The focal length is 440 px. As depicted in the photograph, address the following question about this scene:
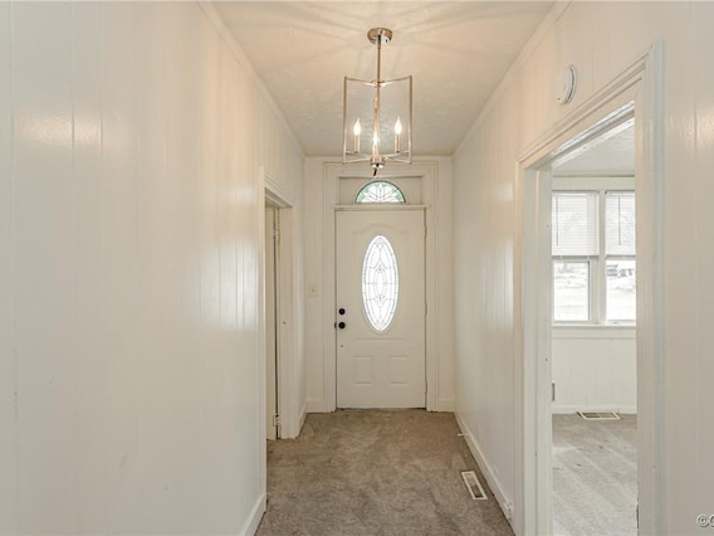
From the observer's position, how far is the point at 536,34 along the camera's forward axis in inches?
79.8

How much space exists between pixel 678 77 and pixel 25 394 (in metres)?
1.63

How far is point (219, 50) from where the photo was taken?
1975 mm

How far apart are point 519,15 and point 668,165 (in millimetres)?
1146

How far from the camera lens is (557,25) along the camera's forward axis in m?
1.82

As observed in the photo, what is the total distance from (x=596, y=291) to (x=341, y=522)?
3435mm

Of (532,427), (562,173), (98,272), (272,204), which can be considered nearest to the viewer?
(98,272)

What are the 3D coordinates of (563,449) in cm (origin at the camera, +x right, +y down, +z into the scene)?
(169, 149, 352)

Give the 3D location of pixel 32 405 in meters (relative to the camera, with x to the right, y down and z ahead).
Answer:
(-0.63, 0.27, 0.87)

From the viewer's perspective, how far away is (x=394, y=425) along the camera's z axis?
4.08 meters

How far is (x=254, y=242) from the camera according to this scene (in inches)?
102

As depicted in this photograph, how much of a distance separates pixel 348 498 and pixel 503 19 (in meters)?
2.82

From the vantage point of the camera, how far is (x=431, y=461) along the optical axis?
3332 mm

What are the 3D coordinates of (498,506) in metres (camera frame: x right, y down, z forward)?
(0.87, 1.47, 2.67)

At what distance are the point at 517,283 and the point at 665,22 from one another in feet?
4.63

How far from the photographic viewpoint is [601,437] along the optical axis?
3755mm

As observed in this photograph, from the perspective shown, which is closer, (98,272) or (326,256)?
(98,272)

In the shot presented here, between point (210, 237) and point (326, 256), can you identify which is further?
point (326, 256)

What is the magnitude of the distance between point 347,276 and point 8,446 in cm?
383

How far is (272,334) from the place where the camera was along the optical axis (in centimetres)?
385

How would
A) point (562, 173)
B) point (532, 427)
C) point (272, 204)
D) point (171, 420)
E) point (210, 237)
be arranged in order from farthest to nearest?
1. point (562, 173)
2. point (272, 204)
3. point (532, 427)
4. point (210, 237)
5. point (171, 420)

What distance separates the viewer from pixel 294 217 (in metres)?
3.95

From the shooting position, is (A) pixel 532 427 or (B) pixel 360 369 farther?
(B) pixel 360 369
